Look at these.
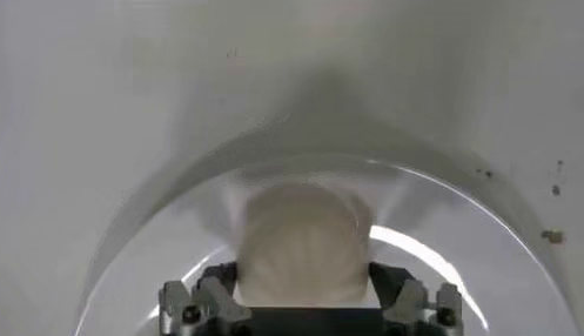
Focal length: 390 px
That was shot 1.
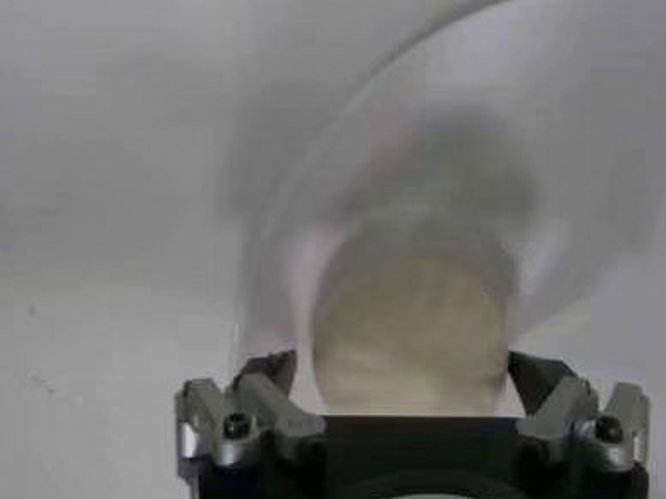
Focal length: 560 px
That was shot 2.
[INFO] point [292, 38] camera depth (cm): 24.8
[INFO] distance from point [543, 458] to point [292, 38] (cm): 19.5
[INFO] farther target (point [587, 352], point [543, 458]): point [587, 352]
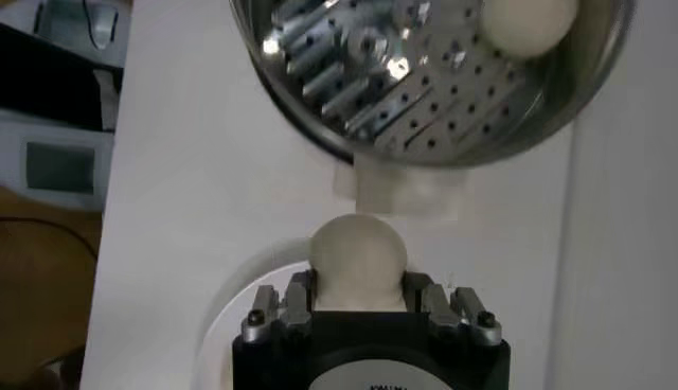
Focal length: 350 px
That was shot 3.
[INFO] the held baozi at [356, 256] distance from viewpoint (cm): 22.2
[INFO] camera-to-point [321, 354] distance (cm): 14.0
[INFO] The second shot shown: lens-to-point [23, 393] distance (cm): 27.0
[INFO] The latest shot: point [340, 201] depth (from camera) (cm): 44.9
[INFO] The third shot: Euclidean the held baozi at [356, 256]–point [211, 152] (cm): 29.1
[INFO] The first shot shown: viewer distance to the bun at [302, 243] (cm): 22.5
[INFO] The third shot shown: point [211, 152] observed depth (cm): 43.5
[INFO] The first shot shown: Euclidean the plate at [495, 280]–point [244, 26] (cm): 22.2
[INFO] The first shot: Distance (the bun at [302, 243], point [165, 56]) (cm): 14.5
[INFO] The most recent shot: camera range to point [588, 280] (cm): 47.1
